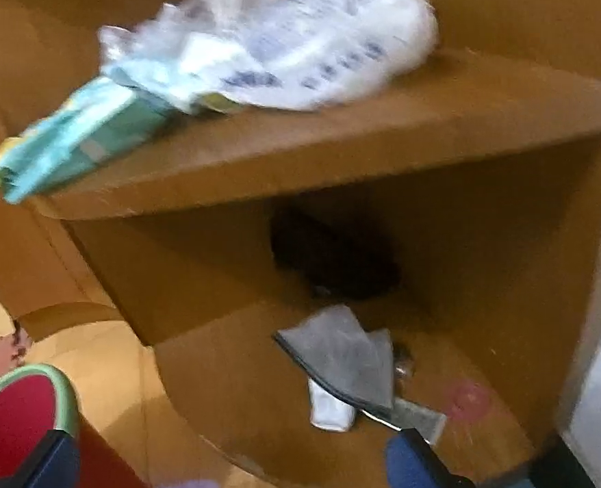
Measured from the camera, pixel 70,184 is twenty-three centimetres away.
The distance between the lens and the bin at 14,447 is forty-six centimetres.
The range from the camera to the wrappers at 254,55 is twenty-one centimetres.
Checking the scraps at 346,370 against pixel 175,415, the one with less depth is the scraps at 346,370.
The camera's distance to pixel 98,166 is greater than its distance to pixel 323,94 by five centimetres.
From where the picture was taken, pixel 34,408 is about forty-seven centimetres away.
